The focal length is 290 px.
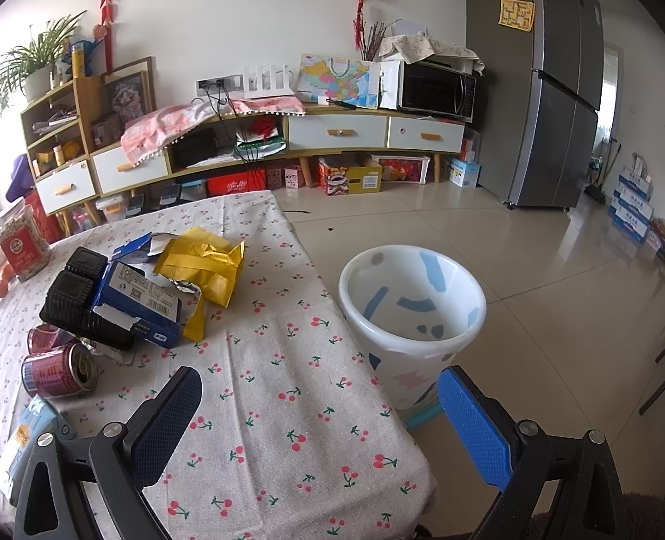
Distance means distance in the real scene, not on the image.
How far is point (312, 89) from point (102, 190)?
3.727 ft

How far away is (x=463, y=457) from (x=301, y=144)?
126.9cm

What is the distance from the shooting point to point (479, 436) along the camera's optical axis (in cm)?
7.0

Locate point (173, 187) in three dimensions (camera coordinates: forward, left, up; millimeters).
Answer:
(1119, 715, 385)

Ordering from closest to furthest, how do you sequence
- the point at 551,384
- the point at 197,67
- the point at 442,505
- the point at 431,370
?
1. the point at 431,370
2. the point at 442,505
3. the point at 551,384
4. the point at 197,67

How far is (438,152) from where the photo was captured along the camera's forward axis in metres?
1.406

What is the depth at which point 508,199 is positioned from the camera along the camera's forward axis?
4.448ft

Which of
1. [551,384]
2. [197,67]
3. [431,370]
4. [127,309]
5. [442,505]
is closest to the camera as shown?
[127,309]

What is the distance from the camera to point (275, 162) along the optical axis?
1349mm

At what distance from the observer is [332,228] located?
106.8 cm

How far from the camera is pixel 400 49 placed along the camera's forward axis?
3.178ft

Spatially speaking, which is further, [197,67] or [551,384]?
[197,67]

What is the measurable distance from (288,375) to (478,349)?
586mm

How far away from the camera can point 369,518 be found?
135 mm

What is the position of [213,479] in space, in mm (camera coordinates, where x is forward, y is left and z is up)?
(149, 84, -148)

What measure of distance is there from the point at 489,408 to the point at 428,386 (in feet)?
0.999

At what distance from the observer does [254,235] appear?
1.351ft

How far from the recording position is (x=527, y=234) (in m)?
1.158

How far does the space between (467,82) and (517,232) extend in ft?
2.647

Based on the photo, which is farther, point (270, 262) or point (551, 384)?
point (551, 384)

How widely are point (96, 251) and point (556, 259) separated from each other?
1563mm

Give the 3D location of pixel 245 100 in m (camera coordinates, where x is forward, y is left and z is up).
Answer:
(1.060, 0.375, 0.760)
